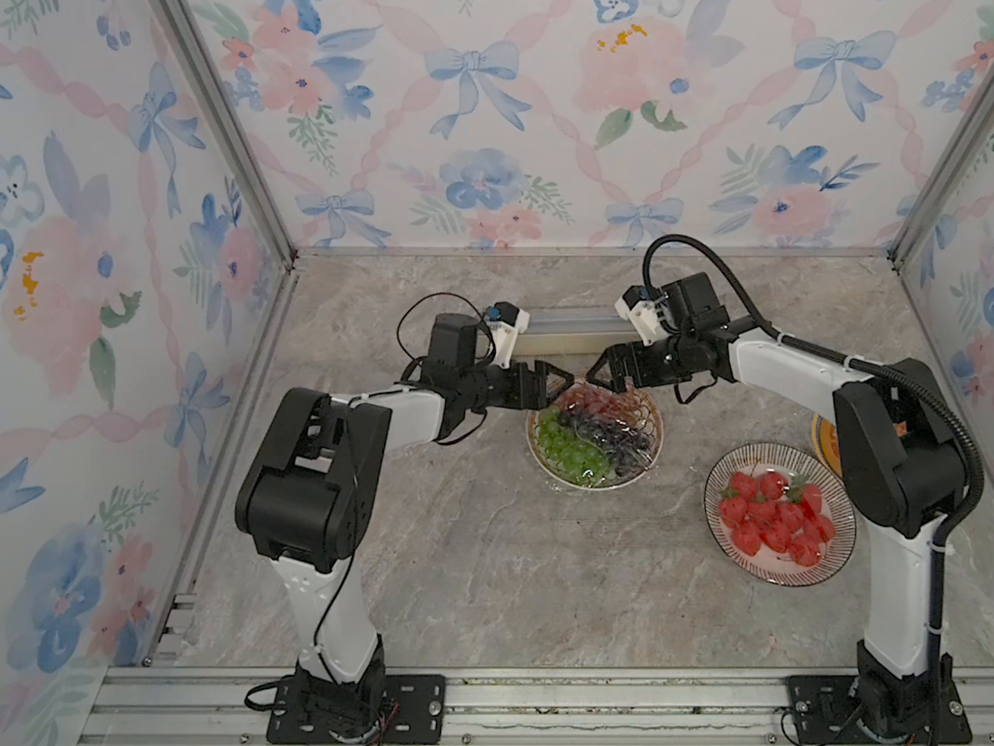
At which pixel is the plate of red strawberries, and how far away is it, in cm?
(780, 514), 87.1 cm
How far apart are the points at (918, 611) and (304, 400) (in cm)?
59.7
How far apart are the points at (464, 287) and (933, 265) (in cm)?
86.7
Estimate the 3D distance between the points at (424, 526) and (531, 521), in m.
0.150
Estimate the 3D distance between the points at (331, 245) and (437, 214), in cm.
23.1
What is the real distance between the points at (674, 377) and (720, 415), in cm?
17.9
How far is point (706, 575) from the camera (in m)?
0.863
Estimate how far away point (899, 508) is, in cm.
54.2
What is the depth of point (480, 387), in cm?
85.3
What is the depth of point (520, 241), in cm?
125.6
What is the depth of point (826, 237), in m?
1.254
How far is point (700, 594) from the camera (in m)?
0.845
